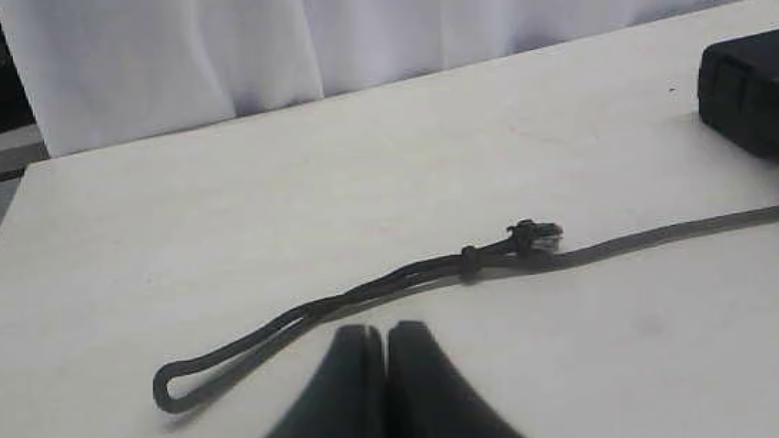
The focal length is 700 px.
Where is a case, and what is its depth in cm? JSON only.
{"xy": [775, 95], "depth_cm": 44.4}
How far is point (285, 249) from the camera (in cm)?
48.0
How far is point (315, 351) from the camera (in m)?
0.39
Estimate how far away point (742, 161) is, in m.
0.48
